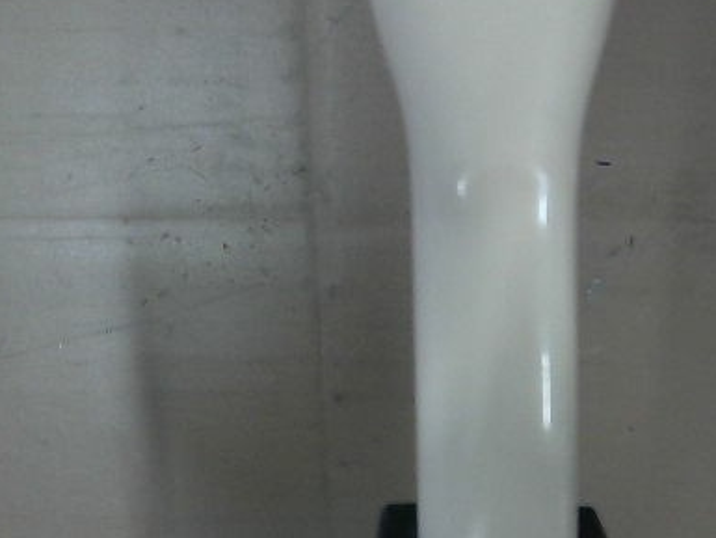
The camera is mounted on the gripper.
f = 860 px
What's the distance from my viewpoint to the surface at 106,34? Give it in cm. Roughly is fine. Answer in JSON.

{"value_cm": 39}

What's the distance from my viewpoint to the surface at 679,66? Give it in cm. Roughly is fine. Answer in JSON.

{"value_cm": 36}

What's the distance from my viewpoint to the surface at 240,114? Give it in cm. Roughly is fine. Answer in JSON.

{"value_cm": 40}

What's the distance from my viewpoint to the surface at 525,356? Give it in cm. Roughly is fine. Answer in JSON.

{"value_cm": 13}

